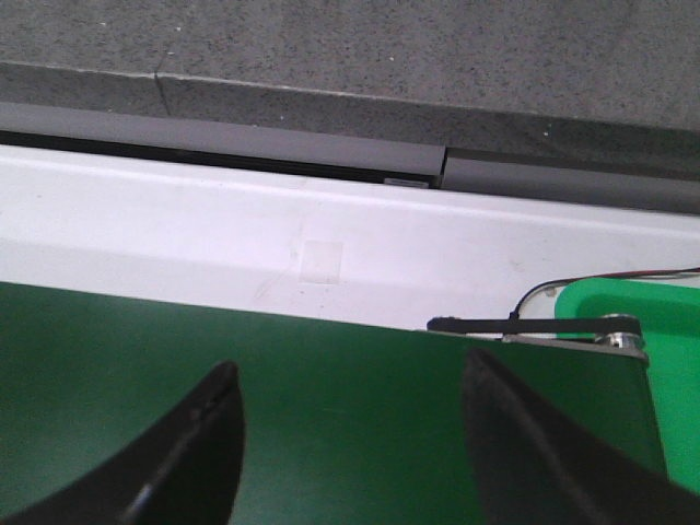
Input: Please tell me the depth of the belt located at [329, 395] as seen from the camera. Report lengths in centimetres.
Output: Around 28.0 centimetres.
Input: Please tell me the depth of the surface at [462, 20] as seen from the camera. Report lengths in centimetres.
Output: Around 44.4 centimetres.
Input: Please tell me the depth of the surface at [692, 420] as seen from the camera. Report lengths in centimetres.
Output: Around 34.4 centimetres.
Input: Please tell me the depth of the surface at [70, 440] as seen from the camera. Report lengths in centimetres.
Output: Around 26.5 centimetres.
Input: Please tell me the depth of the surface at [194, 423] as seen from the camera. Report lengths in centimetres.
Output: Around 8.5 centimetres.
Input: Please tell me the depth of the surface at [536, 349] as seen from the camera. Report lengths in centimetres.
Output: Around 29.5 centimetres.
